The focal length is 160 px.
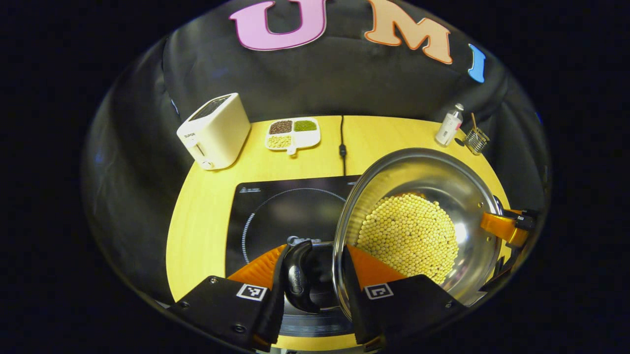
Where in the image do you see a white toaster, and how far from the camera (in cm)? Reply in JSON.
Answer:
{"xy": [214, 131], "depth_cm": 29.2}

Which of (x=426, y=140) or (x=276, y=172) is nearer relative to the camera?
(x=276, y=172)

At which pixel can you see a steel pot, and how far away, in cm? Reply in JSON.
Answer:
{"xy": [433, 177], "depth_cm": 18.4}

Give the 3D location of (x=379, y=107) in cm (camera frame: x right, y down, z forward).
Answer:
(23.8, -30.2, 48.2)

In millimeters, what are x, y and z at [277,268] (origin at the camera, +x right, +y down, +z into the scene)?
(-27, 72, 94)

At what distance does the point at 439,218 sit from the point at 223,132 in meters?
0.48

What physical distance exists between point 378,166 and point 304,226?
0.494 ft

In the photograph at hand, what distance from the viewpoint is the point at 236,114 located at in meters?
0.38

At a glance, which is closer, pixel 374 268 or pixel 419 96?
pixel 374 268

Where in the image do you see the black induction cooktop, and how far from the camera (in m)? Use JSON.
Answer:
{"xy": [280, 206], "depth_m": 0.258}

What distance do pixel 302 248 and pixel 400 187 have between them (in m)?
0.16

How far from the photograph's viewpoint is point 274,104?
0.47 m

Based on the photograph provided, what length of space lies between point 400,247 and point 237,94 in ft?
1.82

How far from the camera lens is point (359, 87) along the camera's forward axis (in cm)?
41.1

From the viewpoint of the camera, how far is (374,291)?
57 mm

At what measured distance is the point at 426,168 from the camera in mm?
180

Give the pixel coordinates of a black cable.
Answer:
[342,146]

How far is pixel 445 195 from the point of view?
18.3 cm

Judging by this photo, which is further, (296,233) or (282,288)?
(296,233)

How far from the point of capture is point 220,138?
1.040 ft

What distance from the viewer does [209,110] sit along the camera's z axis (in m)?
0.32
